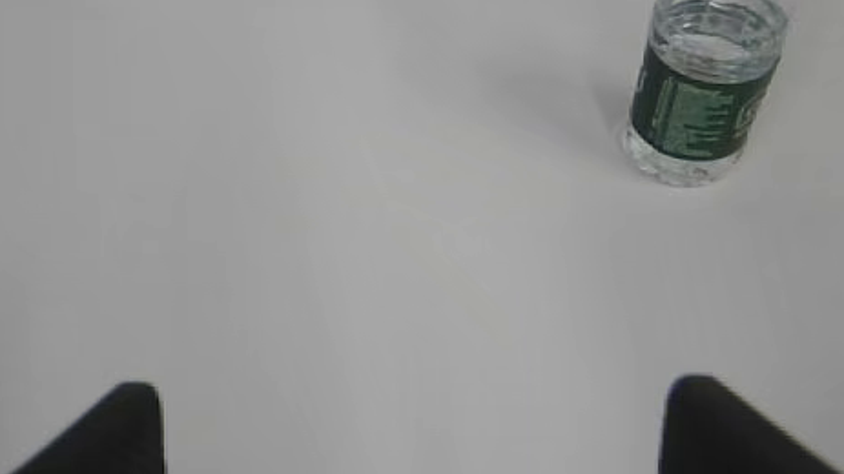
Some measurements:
Input: Name the horizontal direction in the image that the bottle at (706, 68) should be moved to align with the gripper.
Output: Left
Input: Along the gripper's pointing axis, does a displacement of 14 centimetres leave the fingertips short of the plane level with the bottle at (706, 68)? (yes/no)
Output: Yes
